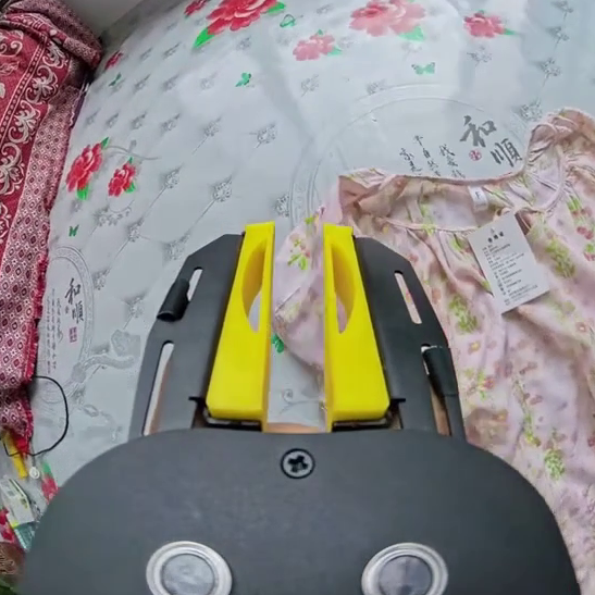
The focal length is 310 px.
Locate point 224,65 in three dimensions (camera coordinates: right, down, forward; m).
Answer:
(-0.162, -0.479, 0.509)

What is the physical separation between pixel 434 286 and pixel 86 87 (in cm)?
115.6

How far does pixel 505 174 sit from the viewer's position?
1.056 feet

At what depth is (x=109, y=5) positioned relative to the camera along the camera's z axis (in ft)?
2.084

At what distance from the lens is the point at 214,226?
45.6cm

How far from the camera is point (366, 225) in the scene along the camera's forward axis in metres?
0.370

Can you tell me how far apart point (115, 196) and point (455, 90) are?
66.9 cm

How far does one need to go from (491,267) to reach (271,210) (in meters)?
0.305

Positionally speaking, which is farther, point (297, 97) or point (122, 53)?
point (122, 53)

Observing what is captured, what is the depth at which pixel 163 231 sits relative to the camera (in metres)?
0.489

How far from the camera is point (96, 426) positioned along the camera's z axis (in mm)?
485

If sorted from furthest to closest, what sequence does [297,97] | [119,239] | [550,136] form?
[119,239], [297,97], [550,136]

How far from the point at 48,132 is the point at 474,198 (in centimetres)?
108.2

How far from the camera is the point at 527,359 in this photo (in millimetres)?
297

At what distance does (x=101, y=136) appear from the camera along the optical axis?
61.5 centimetres

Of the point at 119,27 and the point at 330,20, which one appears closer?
the point at 330,20

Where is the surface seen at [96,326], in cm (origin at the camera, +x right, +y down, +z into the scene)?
(-37.8, 7.3, 51.5)

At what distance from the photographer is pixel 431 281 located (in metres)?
0.346

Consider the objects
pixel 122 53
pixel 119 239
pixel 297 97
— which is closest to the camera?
pixel 297 97

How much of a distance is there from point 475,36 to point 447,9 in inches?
3.97

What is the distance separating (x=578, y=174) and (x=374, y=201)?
0.299 meters

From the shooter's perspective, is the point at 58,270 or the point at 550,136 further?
the point at 58,270

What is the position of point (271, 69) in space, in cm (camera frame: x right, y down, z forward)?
(-5.3, -42.6, 46.7)
